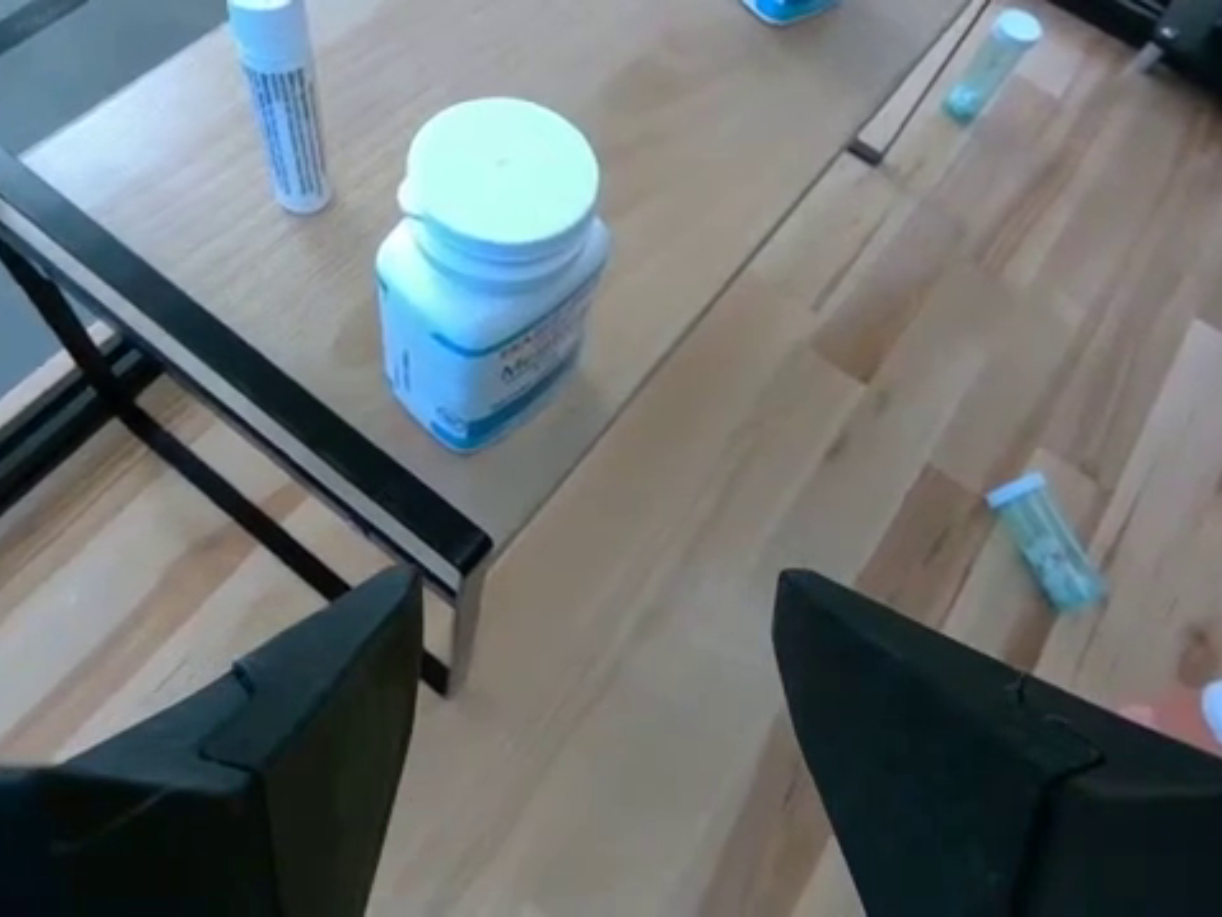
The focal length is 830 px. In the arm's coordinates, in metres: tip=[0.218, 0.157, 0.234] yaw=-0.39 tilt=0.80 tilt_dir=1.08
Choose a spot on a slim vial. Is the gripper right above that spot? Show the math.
Slim vial: at (283, 115)
Where the gripper would land: (506, 782)
Error right in the picture ≈ -0.074 m
Error up in the picture ≈ 0.153 m
Picture right, in the arm's axes = (cos(yaw), sin(yaw)) = (cos(-0.39), sin(-0.39)) = (0.925, -0.380)
Picture up, in the arm's axes = (-sin(yaw), cos(yaw)) = (0.380, 0.925)
Move = error right × picture right + error up × picture up = -0.074 × (0.925, -0.380) + 0.153 × (0.380, 0.925) = (-0.010, 0.170) m
Target = tip + move = (0.218, 0.157) + (-0.010, 0.170) = (0.208, 0.327) m
Distance to move = √((-0.010)² + 0.170²) = 0.170 m
Lined up (within 0.02 m)? 0.170 ≥ 0.02, so no
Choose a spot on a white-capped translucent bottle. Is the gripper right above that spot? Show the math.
White-capped translucent bottle: at (492, 255)
Where the gripper would land: (506, 782)
Error right in the picture ≈ -0.017 m
Error up in the picture ≈ 0.077 m
Picture right, in the arm's axes = (cos(yaw), sin(yaw)) = (cos(-0.39), sin(-0.39)) = (0.925, -0.380)
Picture up, in the arm's axes = (-sin(yaw), cos(yaw)) = (0.380, 0.925)
Move = error right × picture right + error up × picture up = -0.017 × (0.925, -0.380) + 0.077 × (0.380, 0.925) = (0.014, 0.078) m
Target = tip + move = (0.218, 0.157) + (0.014, 0.078) = (0.232, 0.235) m
Distance to move = √(0.014² + 0.078²) = 0.079 m
Lined up (within 0.02 m)? 0.079 ≥ 0.02, so no
